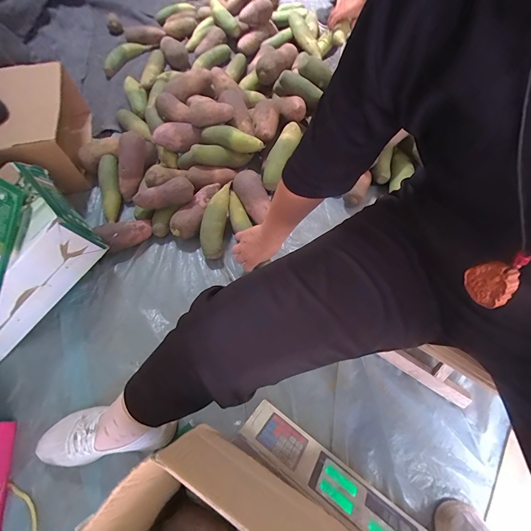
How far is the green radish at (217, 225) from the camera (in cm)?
73.0
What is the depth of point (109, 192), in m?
0.78
